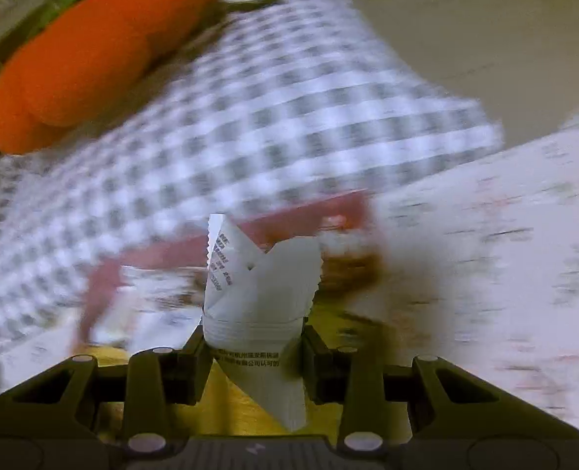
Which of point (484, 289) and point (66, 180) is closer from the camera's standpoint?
point (484, 289)

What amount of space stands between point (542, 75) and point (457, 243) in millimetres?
824

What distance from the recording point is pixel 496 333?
0.192 meters

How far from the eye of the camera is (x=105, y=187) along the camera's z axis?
1.001ft

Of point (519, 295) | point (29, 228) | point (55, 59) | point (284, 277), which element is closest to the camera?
point (284, 277)

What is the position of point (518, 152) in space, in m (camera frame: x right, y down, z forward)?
(0.185, -0.067, 0.248)

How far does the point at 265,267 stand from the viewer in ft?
0.399

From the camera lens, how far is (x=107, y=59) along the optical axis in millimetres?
279

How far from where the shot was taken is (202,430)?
0.186 metres

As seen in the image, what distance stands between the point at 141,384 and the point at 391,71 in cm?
29.3

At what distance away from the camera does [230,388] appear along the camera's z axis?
19.6 centimetres

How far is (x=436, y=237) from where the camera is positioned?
0.241 metres

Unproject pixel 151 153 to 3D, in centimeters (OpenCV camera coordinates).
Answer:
(-12.0, -7.3, 29.9)

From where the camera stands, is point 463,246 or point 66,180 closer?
point 463,246

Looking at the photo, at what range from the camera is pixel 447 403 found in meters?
0.066

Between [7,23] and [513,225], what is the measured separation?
1761 mm

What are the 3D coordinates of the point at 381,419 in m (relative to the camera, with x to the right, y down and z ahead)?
(0.019, 0.035, 0.063)

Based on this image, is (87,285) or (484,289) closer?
(484,289)

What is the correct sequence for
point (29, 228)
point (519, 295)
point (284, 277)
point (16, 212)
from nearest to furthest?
point (284, 277) < point (519, 295) < point (29, 228) < point (16, 212)

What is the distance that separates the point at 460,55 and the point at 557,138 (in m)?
0.753

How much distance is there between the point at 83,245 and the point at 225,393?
0.205 metres

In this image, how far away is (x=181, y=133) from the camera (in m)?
0.295

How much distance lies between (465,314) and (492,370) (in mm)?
40
